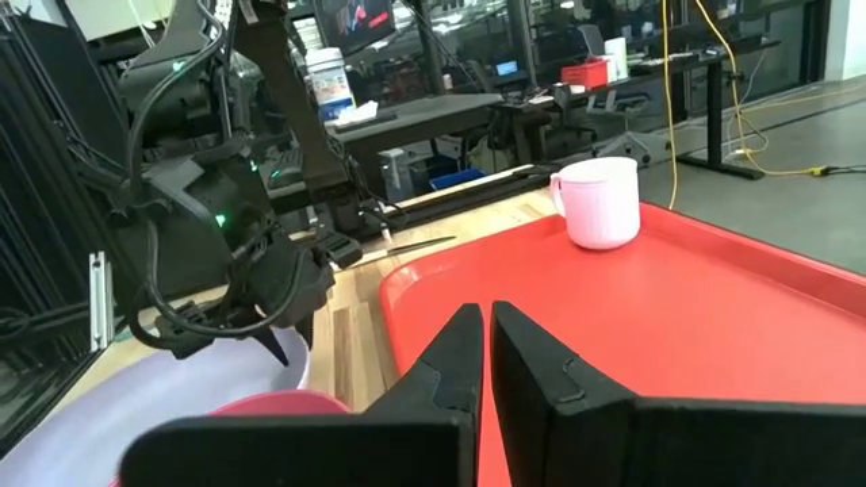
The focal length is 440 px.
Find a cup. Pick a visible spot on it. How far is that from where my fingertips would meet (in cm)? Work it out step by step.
Where the fingertips would meet: pixel (484, 319), depth ≈ 10.9 cm
Cup: pixel (593, 187), depth ≈ 47.8 cm
Ahead = object depth − fingertip depth = 47.8 − 10.9 = 36.9 cm
Right of the fingertips ≈ 15.5 cm
Down from the fingertips ≈ -8.2 cm
Straight-line distance = √(ahead² + right² + down²) = √(36.9² + 15.5² + (-8.2)²) = 40.9 cm
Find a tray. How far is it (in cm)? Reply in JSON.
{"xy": [705, 315], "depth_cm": 36.7}
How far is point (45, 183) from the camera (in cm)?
63.1
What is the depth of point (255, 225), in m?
0.342
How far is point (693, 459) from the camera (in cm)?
3.5
